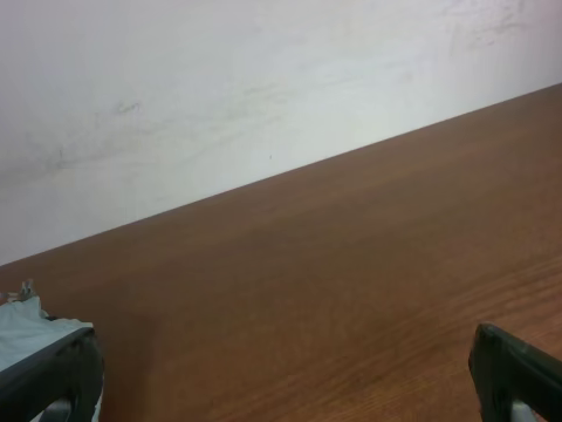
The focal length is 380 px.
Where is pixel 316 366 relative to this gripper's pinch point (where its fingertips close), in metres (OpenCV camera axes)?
(0.027, 0.089, 0.203)

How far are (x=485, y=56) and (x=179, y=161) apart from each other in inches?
22.13

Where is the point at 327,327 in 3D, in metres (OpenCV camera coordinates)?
(0.040, 0.102, 0.331)

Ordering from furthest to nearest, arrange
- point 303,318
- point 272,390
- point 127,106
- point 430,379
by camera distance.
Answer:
point 127,106, point 303,318, point 272,390, point 430,379

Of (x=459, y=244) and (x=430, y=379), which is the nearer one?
(x=430, y=379)

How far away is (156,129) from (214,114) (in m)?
0.089

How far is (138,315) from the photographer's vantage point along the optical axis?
0.404 meters

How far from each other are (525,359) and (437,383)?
21.9cm

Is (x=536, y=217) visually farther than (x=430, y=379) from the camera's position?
Yes

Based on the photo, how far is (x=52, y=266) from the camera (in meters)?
0.544

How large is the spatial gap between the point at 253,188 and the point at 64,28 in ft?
1.093

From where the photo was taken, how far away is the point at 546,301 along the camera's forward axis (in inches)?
11.79

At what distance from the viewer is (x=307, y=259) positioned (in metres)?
0.423

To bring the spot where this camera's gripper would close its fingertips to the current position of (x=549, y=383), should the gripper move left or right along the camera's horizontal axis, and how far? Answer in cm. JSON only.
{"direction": "right", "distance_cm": 4.7}

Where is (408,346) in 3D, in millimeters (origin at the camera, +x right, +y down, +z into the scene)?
(100, 106, 295)

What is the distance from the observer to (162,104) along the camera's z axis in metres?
0.557

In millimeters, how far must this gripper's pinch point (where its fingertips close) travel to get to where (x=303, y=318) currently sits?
261

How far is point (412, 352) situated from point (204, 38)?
478 mm

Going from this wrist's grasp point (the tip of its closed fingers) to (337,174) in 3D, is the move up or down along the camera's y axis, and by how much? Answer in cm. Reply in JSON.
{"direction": "up", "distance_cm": 9.2}

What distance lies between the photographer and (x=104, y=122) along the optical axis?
54.7cm

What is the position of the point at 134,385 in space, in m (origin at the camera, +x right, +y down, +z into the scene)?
(-0.125, 0.148, 0.325)

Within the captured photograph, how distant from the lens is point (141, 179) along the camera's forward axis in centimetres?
59.3

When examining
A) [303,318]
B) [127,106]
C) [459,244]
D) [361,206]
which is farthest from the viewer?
[127,106]

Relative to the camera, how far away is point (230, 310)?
1.246 ft

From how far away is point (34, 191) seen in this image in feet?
1.835

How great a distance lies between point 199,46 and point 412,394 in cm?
50.0

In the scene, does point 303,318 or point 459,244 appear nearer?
point 303,318
